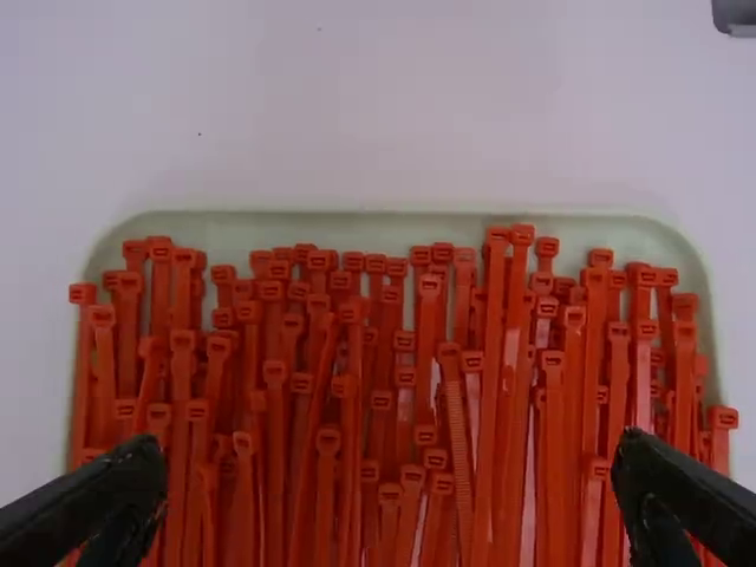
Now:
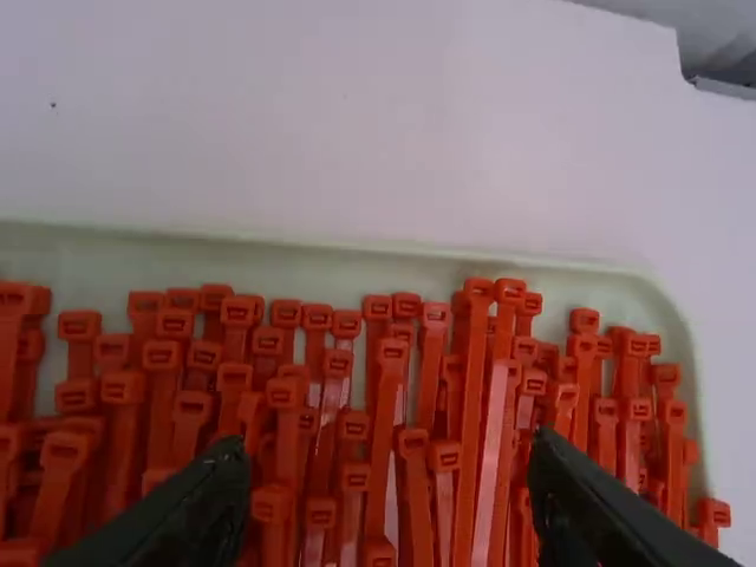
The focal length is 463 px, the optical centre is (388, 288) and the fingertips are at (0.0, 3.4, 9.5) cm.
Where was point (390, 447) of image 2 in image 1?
[431, 355]
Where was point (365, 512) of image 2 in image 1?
[414, 401]
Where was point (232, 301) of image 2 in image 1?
[314, 253]
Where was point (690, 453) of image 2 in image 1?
[699, 366]
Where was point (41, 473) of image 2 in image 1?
[208, 360]
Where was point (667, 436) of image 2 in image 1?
[675, 350]
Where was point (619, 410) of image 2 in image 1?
[631, 331]
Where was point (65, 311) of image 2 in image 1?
[214, 265]
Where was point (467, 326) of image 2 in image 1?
[488, 265]
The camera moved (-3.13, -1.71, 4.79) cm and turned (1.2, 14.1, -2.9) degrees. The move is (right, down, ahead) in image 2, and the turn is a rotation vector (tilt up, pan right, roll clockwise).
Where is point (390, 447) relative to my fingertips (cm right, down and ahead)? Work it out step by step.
Match in image 1: (431, 355)
Lens distortion: small
Without the rotation = (431, 355) rotated by (-1.2, -14.1, 2.9) degrees = (313, 365)
Shift in y = 365 - 447 = -82 px
Pixels from centre = 365 - 288 = 77 px
Depth = (focal length * move down - pixels from centre * move ahead) / shift = (463 * (-1.71) - 77 * 4.79) / (-82) = (-791.73 - 368.83) / (-82) = -1160.56 / (-82) = 14.2 cm
Right of the camera = (x - centre x) * depth / focal length = (390 - 388) * 14.2 / 463 = 0.1 cm
Down from the camera = (y - centre y) * depth / focal length = (447 - 288) * 14.2 / 463 = 4.9 cm
From the fingertips = (right, down, depth) - fingertips = (0.1, 4.9, 14.2) - (0.0, 3.4, 9.5) = (0.1, 1.5, 4.7) cm
Between the fingers? no
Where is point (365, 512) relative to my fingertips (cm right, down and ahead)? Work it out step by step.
Match in image 1: (414, 401)
Lens distortion: small
Without the rotation = (414, 401) rotated by (-1.2, -14.1, 2.9) degrees = (293, 412)
Shift in y = 412 - 512 = -100 px
Pixels from centre = 412 - 288 = 124 px
Depth = (focal length * move down - pixels from centre * move ahead) / shift = (463 * (-1.71) - 124 * 4.79) / (-100) = (-791.73 - 593.96) / (-100) = -1385.69 / (-100) = 13.9 cm
Right of the camera = (x - centre x) * depth / focal length = (365 - 388) * 13.9 / 463 = -0.7 cm
Down from the camera = (y - centre y) * depth / focal length = (512 - 288) * 13.9 / 463 = 6.7 cm
From the fingertips = (right, down, depth) - fingertips = (-0.7, 6.7, 13.9) - (0.0, 3.4, 9.5) = (-0.7, 3.3, 4.4) cm
Between the fingers? no
